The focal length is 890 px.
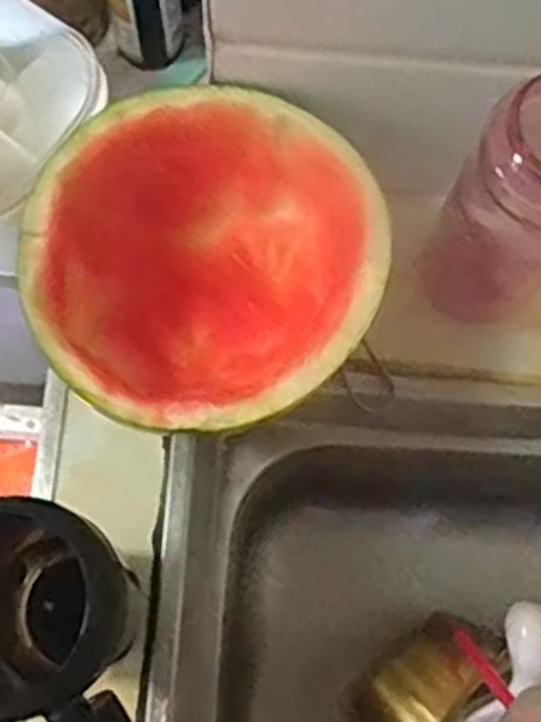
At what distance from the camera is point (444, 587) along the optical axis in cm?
73.7

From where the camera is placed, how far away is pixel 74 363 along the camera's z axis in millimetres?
459

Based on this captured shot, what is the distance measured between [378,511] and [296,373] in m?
0.346

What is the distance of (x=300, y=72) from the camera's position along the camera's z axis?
0.494 meters

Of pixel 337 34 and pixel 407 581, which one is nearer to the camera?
pixel 337 34

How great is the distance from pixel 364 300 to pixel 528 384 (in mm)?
169

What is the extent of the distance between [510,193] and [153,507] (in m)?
0.275

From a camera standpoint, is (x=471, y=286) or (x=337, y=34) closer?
(x=337, y=34)

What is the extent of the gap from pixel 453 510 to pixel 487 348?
0.227 m

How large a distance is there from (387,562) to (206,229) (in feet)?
1.128

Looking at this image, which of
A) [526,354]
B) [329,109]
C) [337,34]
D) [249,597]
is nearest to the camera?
[337,34]

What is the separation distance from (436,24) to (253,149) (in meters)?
0.127

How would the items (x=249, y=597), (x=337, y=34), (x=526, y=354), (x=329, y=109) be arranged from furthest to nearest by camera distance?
(x=249, y=597), (x=526, y=354), (x=329, y=109), (x=337, y=34)

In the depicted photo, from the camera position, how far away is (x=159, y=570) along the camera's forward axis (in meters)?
0.528

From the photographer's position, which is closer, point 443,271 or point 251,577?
point 443,271

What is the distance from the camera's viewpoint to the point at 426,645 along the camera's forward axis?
63.6 centimetres

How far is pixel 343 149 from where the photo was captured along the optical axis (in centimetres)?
49.2

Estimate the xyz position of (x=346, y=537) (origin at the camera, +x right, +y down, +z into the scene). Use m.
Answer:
(0.064, 0.149, 0.752)

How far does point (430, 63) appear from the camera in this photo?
0.469 metres

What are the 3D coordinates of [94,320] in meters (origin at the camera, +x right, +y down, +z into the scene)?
(-0.105, -0.024, 0.534)

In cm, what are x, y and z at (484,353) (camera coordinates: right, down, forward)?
(14.0, -0.5, 58.3)

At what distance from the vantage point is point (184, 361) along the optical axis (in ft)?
1.779

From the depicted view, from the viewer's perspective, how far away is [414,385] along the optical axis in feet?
1.825
